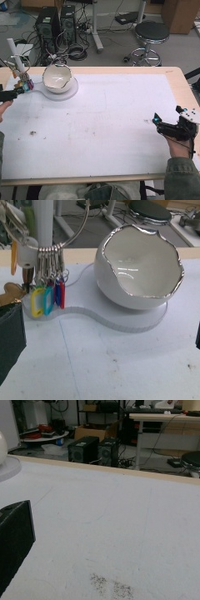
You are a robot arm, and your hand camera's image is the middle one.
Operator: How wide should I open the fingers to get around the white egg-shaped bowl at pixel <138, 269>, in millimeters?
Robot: That'd be about 126 mm.
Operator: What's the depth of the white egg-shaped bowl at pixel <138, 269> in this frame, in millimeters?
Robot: 327 mm from the camera.
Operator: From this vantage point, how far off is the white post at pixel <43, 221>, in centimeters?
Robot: Approximately 18.0 cm.
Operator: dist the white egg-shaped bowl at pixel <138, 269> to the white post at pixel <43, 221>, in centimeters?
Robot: About 19.9 cm, straight-line.
